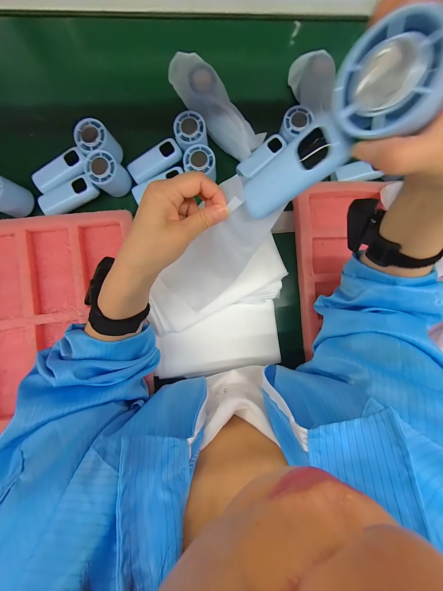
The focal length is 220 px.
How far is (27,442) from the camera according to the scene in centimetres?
20.7

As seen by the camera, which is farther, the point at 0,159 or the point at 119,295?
the point at 0,159

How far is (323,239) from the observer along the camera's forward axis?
1.373 ft

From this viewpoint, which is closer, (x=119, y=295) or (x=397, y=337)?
(x=119, y=295)

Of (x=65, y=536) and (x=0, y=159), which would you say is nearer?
(x=65, y=536)

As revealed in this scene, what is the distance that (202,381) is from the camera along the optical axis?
337 mm

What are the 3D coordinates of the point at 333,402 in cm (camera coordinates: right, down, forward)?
(11.1, 10.6, 21.7)

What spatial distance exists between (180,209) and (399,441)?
0.28 meters

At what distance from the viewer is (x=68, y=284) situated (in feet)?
1.20

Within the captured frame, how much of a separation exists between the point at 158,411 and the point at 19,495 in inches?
4.78

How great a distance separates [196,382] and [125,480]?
174mm

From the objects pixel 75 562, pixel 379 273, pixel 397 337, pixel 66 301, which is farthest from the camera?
pixel 66 301

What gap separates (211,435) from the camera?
231 millimetres

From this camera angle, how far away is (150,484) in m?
0.17

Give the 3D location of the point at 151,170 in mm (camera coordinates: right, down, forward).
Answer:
(-125, -221, 391)

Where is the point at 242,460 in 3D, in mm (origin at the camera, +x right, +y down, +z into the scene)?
(20, 154, 205)

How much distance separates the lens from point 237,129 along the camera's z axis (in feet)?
1.26

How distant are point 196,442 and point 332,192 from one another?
0.46m

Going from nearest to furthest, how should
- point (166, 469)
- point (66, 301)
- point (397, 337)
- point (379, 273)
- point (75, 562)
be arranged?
point (75, 562), point (166, 469), point (397, 337), point (379, 273), point (66, 301)

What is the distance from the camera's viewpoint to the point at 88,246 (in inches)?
14.77

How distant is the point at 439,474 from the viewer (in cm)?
14.8

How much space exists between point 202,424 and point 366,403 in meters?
0.16

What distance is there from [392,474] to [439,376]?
0.13m
